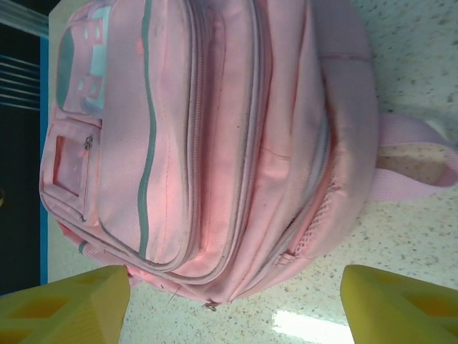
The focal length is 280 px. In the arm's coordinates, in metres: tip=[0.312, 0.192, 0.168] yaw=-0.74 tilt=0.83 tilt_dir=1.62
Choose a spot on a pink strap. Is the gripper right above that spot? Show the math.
Pink strap: at (415, 158)
Spot straight below the gripper: (359, 232)
Offset right in the picture: about 0.040 m
Offset up in the picture: about 0.054 m
Picture right, in the arm's axes = (cos(yaw), sin(yaw)) = (cos(-0.74), sin(-0.74)) = (0.738, -0.674)
Picture up, in the arm's axes = (-sin(yaw), cos(yaw)) = (0.674, 0.738)
Move = offset right * picture right + offset up * picture up = 0.040 * (0.738, -0.674) + 0.054 * (0.674, 0.738) = (0.066, 0.013) m
Target = tip + move = (0.312, 0.192) + (0.066, 0.013) = (0.378, 0.205) m
Distance to move = sqrt(0.066^2 + 0.013^2) = 0.067 m
Lined up (within 0.02 m)? 0.067 >= 0.02, so no
